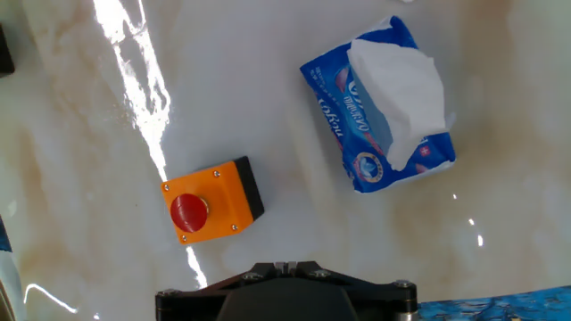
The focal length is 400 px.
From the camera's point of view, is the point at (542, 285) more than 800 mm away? nope
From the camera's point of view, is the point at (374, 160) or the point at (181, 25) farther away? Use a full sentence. Comparing the point at (181, 25) with the point at (374, 160), the object at greater depth is the point at (181, 25).
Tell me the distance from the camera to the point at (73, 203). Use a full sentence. In this image, the depth of the point at (73, 203) is roughly 576 mm.
